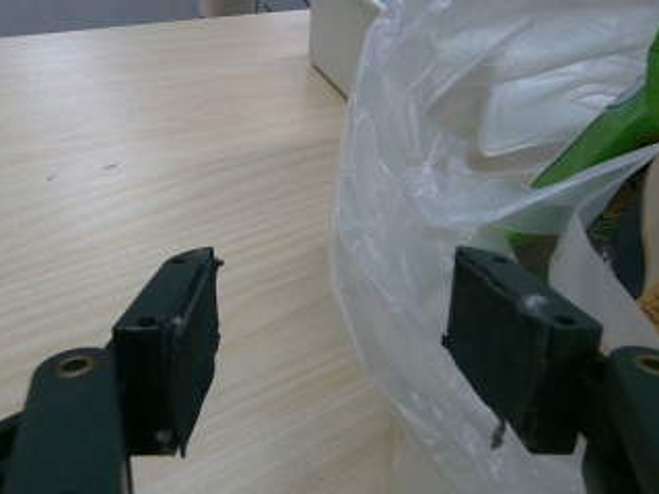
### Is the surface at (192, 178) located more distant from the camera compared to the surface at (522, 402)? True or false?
True

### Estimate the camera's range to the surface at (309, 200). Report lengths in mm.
About 268 mm

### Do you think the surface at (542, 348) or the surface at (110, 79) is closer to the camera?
The surface at (542, 348)

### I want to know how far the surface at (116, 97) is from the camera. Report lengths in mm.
About 312 mm

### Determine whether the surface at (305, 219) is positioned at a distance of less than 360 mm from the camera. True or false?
True

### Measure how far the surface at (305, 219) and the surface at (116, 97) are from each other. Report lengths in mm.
About 177 mm

